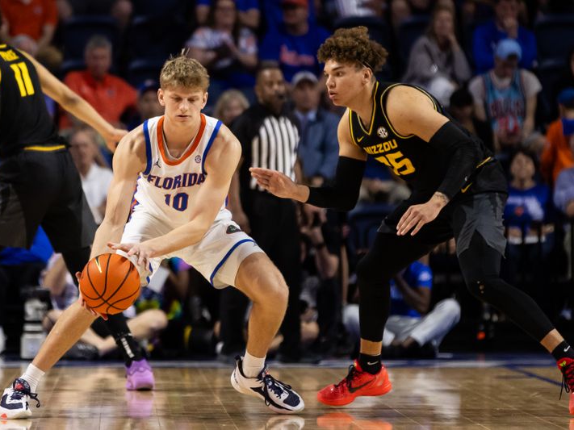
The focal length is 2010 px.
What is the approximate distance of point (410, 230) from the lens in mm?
9936

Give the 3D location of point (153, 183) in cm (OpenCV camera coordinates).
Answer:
(-64, -15, 965)

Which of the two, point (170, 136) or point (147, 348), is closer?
point (170, 136)

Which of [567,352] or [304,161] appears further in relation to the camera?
[304,161]

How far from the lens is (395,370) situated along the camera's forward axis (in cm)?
1339

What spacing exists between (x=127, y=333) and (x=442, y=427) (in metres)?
3.26

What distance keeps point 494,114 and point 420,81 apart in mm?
823

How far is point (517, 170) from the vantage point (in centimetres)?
1762

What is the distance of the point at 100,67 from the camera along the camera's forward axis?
63.7 ft

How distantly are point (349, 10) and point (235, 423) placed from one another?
13288mm

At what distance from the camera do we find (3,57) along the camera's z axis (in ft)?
36.0

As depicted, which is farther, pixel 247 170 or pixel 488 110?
pixel 488 110

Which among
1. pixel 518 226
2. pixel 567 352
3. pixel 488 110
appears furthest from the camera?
pixel 488 110

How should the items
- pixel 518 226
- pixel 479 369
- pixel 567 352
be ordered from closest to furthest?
pixel 567 352, pixel 479 369, pixel 518 226

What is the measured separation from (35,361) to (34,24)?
1189cm

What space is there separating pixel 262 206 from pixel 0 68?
3894 millimetres

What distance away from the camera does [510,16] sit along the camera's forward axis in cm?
2107

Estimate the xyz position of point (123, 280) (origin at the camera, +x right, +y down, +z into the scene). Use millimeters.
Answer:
(-675, 271, 8314)

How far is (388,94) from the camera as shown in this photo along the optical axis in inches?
377

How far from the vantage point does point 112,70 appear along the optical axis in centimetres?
2105

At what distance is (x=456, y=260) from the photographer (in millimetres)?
16403

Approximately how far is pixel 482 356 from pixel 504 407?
5831 millimetres

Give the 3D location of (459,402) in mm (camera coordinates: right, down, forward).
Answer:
(883, 957, 10256)
